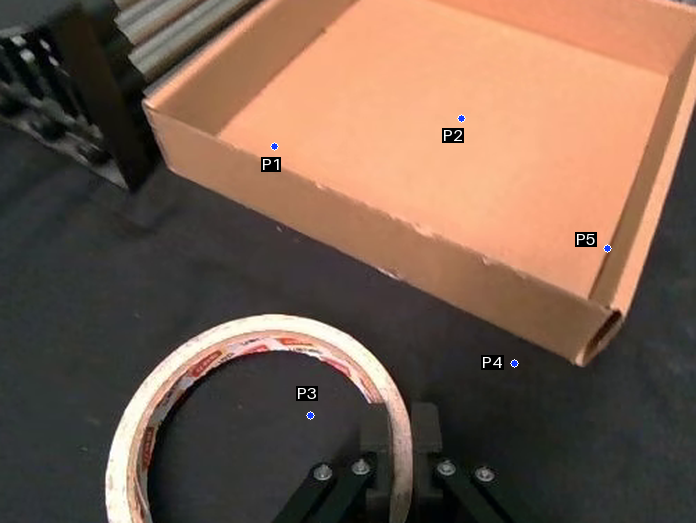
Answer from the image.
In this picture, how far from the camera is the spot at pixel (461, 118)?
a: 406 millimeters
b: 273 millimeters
b: 273 millimeters

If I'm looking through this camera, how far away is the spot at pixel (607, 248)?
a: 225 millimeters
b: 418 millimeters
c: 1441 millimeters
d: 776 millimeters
a: 225 millimeters

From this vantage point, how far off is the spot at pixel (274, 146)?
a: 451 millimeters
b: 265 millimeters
b: 265 millimeters

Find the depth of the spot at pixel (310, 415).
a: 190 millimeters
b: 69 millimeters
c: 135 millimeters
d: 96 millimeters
a: 190 millimeters

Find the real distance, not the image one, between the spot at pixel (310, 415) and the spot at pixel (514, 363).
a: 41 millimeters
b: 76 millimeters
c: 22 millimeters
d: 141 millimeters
b: 76 millimeters

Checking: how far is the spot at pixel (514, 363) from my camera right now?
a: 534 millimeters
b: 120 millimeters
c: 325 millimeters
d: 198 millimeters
d: 198 millimeters

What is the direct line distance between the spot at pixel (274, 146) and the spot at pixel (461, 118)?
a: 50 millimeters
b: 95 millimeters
b: 95 millimeters

